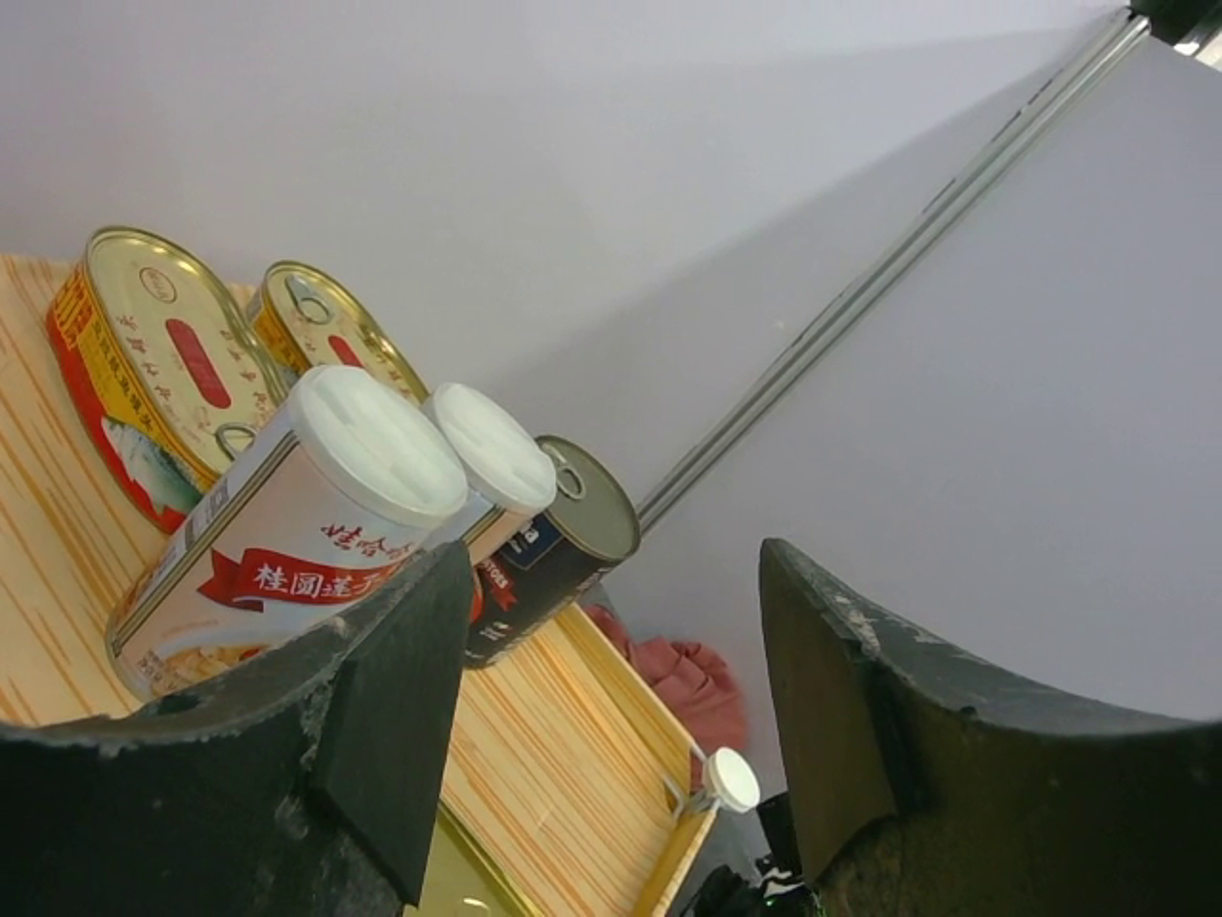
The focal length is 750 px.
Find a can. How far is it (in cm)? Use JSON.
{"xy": [172, 381], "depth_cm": 30.5}
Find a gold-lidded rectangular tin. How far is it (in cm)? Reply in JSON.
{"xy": [308, 319], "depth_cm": 40.5}
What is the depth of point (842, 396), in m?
0.98
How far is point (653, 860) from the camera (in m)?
0.37
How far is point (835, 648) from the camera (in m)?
0.09
